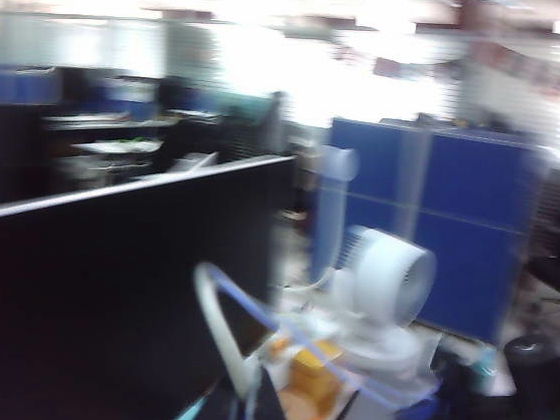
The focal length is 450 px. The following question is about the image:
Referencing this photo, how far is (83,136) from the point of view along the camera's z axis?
105.01 inches

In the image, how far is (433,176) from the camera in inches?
89.40

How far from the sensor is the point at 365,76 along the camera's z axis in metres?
4.118

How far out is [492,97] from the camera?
12.025 ft

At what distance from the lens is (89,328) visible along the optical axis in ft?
1.377

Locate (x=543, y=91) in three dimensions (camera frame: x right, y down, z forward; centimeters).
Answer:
(205.8, -92.4, 350.7)

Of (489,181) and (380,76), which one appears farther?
(380,76)

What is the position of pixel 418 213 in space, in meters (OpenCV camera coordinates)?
(0.705, 0.015, 2.307)

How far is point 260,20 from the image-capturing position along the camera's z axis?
4.466 m

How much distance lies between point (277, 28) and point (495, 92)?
6.855 ft

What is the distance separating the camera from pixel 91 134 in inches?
105.20

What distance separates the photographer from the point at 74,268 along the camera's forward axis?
39.0 cm

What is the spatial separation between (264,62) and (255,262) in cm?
418.2

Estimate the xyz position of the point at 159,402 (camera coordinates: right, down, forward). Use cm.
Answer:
(-13.3, 21.3, 51.5)

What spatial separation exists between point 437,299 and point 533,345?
1884 millimetres

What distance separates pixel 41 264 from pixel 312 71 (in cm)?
421.6

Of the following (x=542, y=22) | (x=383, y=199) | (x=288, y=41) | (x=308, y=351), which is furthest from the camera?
(x=288, y=41)

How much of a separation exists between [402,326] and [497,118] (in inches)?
125.51

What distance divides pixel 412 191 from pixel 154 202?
2.049 meters

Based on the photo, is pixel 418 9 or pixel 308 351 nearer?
pixel 308 351

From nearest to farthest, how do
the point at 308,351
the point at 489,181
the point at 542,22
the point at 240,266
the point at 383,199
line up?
the point at 240,266
the point at 308,351
the point at 489,181
the point at 383,199
the point at 542,22

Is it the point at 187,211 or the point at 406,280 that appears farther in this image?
the point at 406,280

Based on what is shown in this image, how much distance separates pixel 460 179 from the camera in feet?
7.245
